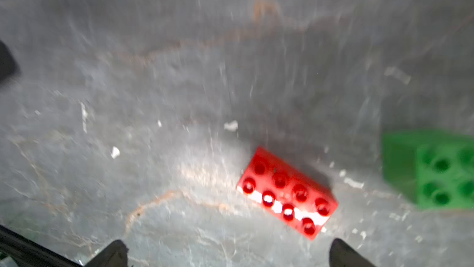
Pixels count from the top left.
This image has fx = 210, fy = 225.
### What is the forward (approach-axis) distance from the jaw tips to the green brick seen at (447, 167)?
Roughly 1.0 inches.

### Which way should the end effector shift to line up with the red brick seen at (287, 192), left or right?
I'm going with right.

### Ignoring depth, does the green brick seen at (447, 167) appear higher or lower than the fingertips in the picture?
The green brick seen at (447, 167) is higher in the picture.

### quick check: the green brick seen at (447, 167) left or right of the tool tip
The green brick seen at (447, 167)? right.

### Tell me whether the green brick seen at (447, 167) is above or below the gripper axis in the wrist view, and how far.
Move 1.0 inches up.

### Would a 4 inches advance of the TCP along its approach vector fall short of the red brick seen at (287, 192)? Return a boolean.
False

